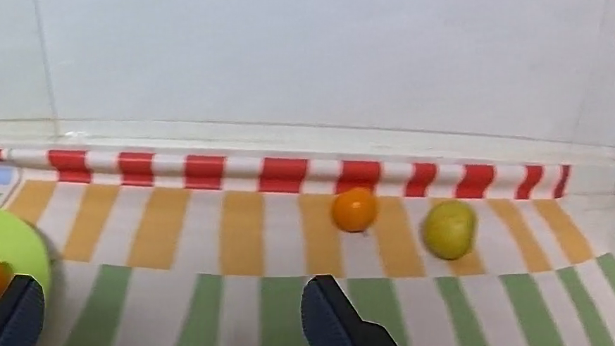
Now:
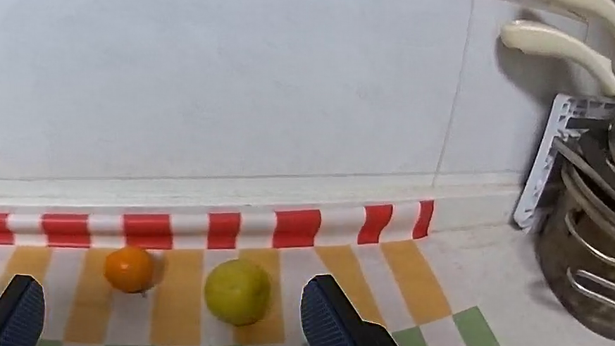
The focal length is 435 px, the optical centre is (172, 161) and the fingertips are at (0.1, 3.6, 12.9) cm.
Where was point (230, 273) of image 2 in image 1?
[453, 211]
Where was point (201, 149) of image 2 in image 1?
[409, 104]
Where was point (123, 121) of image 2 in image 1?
[349, 72]
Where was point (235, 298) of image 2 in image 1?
[458, 233]
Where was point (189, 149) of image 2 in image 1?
[399, 102]
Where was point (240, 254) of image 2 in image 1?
[431, 201]
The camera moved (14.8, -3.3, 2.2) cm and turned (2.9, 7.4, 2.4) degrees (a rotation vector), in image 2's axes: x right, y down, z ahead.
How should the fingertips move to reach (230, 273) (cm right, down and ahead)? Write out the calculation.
In image 1: (453, 211)
Lens distortion: too large to triangulate
Estimated depth ≈ 30.5 cm
Right of the camera ≈ 4.2 cm
Down from the camera ≈ 8.1 cm
Offset = (right, down, depth) - fingertips = (4.2, 8.1, 30.5) - (0.1, 3.6, 12.9) = (4.1, 4.5, 17.6) cm
Between the fingers? no
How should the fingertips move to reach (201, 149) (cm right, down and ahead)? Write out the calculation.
In image 1: (409, 104)
Lens distortion: too large to triangulate
Estimated depth ≈ 37.3 cm
Right of the camera = (x - centre x) × depth / focal length = (201 - 172) × 37.3 / 435 = 2.5 cm
Down from the camera = (y - centre y) × depth / focal length = (149 - 161) × 37.3 / 435 = -1.0 cm
Offset = (right, down, depth) - fingertips = (2.5, -1.0, 37.3) - (0.1, 3.6, 12.9) = (2.4, -4.6, 24.4) cm
Between the fingers? no
